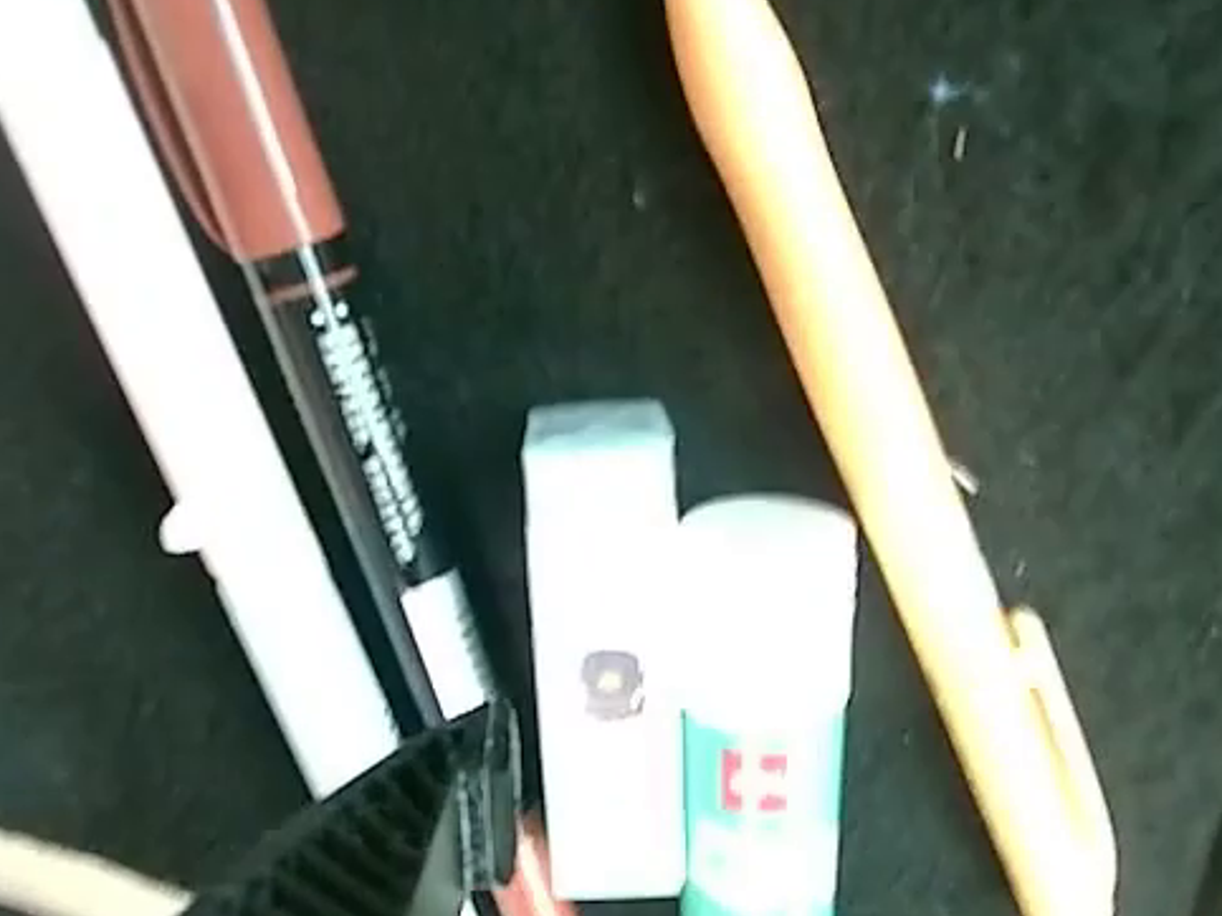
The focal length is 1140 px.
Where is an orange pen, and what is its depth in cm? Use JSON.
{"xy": [879, 444], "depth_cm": 12.9}
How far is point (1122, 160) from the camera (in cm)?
12.7
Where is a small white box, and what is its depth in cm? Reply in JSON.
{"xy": [605, 646], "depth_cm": 13.0}
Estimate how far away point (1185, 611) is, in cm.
15.0
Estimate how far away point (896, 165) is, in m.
0.126
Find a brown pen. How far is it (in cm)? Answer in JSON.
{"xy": [302, 289], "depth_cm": 12.2}
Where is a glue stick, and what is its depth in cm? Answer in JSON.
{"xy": [765, 795], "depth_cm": 13.4}
